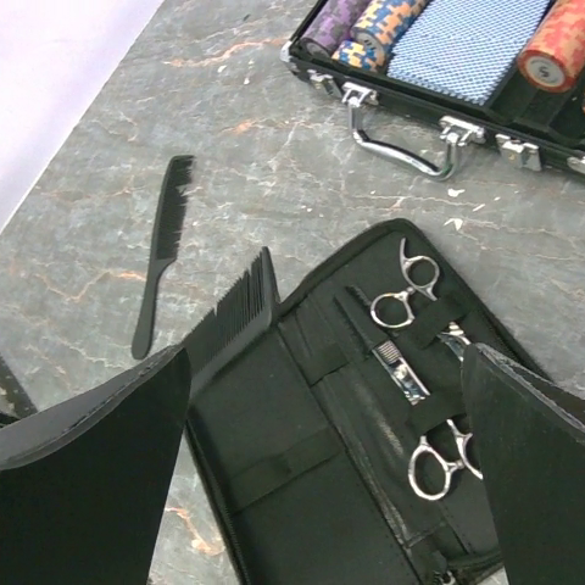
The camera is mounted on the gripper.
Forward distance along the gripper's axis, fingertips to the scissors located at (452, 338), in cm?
10.1
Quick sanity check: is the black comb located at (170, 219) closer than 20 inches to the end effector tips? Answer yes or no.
Yes
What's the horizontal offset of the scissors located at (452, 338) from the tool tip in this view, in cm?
right: 7.6
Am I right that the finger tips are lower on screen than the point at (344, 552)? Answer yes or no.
No
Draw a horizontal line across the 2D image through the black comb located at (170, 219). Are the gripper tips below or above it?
Below
